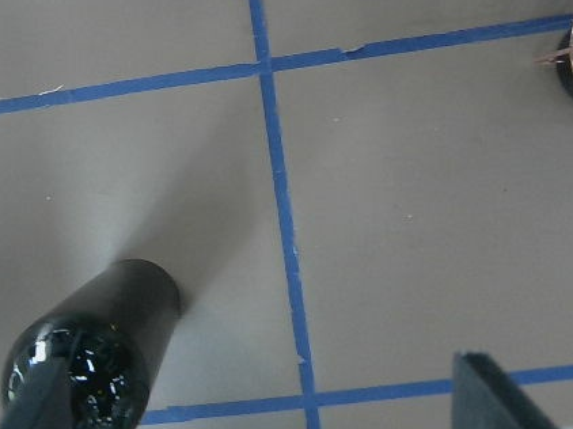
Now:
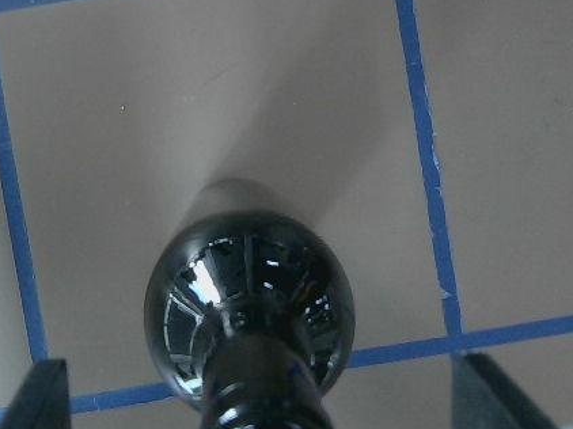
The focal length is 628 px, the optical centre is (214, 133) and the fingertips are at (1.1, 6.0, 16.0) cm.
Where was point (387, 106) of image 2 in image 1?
[256, 205]
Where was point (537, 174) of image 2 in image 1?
[378, 265]
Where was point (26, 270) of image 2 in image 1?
out of view
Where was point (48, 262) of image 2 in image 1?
out of view
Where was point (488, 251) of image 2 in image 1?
[337, 326]
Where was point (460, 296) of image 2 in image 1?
[314, 362]
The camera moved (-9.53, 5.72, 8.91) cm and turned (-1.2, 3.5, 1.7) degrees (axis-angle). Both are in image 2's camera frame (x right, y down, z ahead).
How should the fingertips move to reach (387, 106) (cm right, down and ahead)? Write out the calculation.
Match in image 1: (256, 205)
Lens distortion: small
With the camera's turn undone = (256, 205) rotated by (1.2, -3.5, -1.7) degrees = (219, 191)
Shift in x = 219 - 387 = -168 px
Pixels from centre = 219 - 214 = 5 px
Depth = (focal length × move right - pixels from centre × move ahead) / shift = (628 × (-9.53) - 5 × 8.91) / (-168) = (-5984.84 - 44.55) / (-168) = -6029.39 / (-168) = 35.9 cm
Right of the camera = (x - centre x) × depth / focal length = (387 - 214) × 35.9 / 628 = 9.9 cm
Down from the camera = (y - centre y) × depth / focal length = (106 - 133) × 35.9 / 628 = -1.5 cm
From the fingertips = (right, down, depth) - fingertips = (9.9, -1.5, 35.9) - (1.1, 6.0, 16.0) = (8.8, -7.5, 19.9) cm
Between the fingers? no
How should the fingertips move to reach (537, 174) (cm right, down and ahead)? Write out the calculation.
Match in image 1: (378, 265)
Lens distortion: small
With the camera's turn undone = (378, 265) rotated by (1.2, -3.5, -1.7) degrees = (341, 245)
Shift in x = 341 - 537 = -196 px
Pixels from centre = 341 - 214 = 127 px
Depth = (focal length × move right - pixels from centre × move ahead) / shift = (628 × (-9.53) - 127 × 8.91) / (-196) = (-5984.84 - 1131.57) / (-196) = -7116.41 / (-196) = 36.3 cm
Right of the camera = (x - centre x) × depth / focal length = (537 - 214) × 36.3 / 628 = 18.7 cm
Down from the camera = (y - centre y) × depth / focal length = (174 - 133) × 36.3 / 628 = 2.4 cm
From the fingertips = (right, down, depth) - fingertips = (18.7, 2.4, 36.3) - (1.1, 6.0, 16.0) = (17.6, -3.6, 20.3) cm
Between the fingers? no
